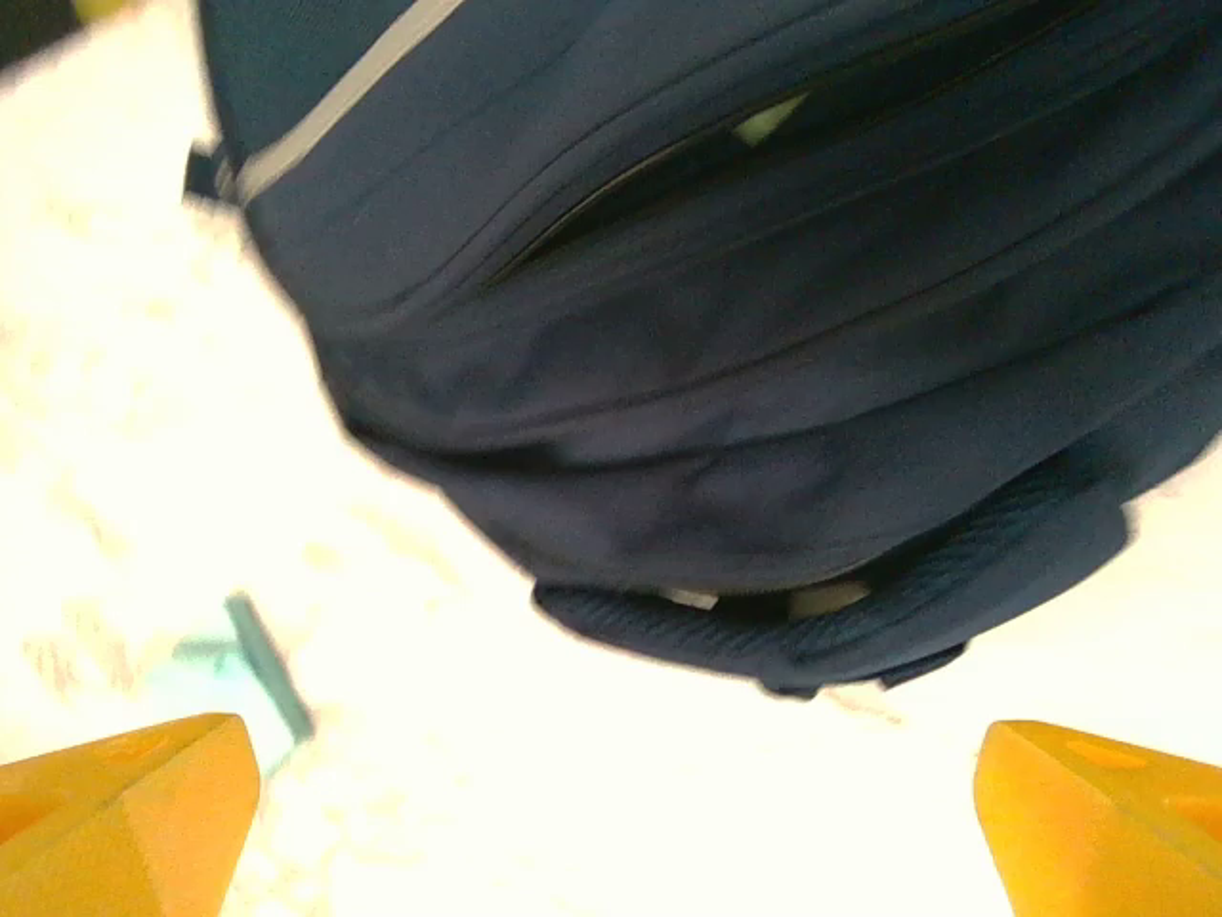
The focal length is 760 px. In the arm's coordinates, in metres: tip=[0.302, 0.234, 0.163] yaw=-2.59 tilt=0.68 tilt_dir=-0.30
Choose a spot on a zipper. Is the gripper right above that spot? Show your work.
Zipper: at (1003, 33)
Spot straight below the gripper: (814, 623)
Offset right in the picture ≈ 0.044 m
Offset up in the picture ≈ 0.115 m
Picture right, in the arm's axes = (cos(yaw), sin(yaw)) = (cos(-2.59), sin(-2.59)) = (-0.852, -0.524)
Picture up, in the arm's axes = (-sin(yaw), cos(yaw)) = (0.524, -0.852)
Move = offset right × picture right + offset up × picture up = 0.044 × (-0.852, -0.524) + 0.115 × (0.524, -0.852) = (0.023, -0.121) m
Target = tip + move = (0.302, 0.234) + (0.023, -0.121) = (0.325, 0.113) m
Distance to move = √(0.023² + (-0.121)²) = 0.123 m
Lined up (within 0.02 m)? 0.123 ≥ 0.02, so no
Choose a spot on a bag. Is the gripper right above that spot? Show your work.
Bag: at (749, 304)
Spot straight below the gripper: (814, 623)
Offset right in the picture ≈ -0.006 m
Offset up in the picture ≈ 0.073 m
Picture right, in the arm's axes = (cos(yaw), sin(yaw)) = (cos(-2.59), sin(-2.59)) = (-0.852, -0.524)
Picture up, in the arm's axes = (-sin(yaw), cos(yaw)) = (0.524, -0.852)
Move = offset right × picture right + offset up × picture up = -0.006 × (-0.852, -0.524) + 0.073 × (0.524, -0.852) = (0.043, -0.059) m
Target = tip + move = (0.302, 0.234) + (0.043, -0.059) = (0.345, 0.175) m
Distance to move = √(0.043² + (-0.059)²) = 0.073 m
Lined up (within 0.02 m)? 0.073 ≥ 0.02, so no
